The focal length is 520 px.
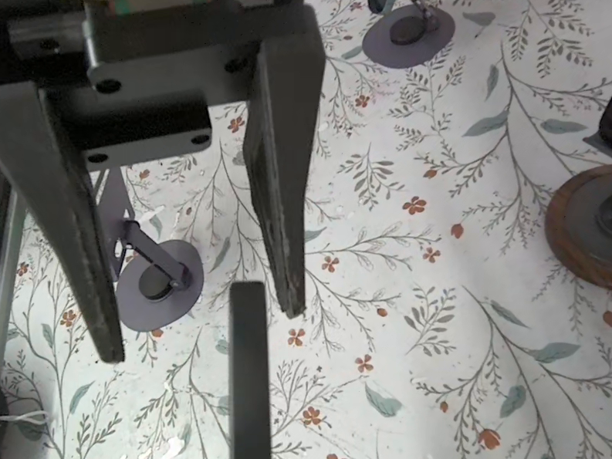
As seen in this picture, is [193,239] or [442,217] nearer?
[442,217]

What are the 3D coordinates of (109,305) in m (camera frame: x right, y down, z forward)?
(-0.060, 0.022, 0.151)

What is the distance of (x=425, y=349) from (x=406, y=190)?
5.10 inches

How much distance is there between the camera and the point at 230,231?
0.452 meters

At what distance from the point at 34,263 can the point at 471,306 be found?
1.333 ft

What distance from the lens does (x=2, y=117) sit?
13.5 centimetres

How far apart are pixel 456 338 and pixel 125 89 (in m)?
0.270

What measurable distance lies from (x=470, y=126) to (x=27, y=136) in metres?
0.380

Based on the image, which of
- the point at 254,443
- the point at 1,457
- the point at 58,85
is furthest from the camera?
the point at 1,457

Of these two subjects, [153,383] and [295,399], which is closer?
[295,399]

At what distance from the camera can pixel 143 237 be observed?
1.299 ft

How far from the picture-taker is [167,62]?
15.1 cm

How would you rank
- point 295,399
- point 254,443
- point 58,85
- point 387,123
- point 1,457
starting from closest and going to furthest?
point 254,443 → point 58,85 → point 295,399 → point 1,457 → point 387,123

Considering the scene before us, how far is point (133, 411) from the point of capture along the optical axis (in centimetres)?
37.7

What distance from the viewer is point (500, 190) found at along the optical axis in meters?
0.408

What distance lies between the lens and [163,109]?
18.4 centimetres

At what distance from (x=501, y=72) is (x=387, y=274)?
0.207 metres

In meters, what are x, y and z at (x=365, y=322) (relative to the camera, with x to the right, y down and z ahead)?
(0.041, 0.064, 0.374)

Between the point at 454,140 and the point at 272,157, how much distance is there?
318 mm

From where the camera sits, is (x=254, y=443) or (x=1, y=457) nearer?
(x=254, y=443)

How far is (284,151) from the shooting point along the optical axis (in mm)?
160

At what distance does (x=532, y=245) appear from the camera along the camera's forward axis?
0.376 m

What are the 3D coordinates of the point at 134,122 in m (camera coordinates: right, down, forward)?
(-0.063, -0.036, 0.188)
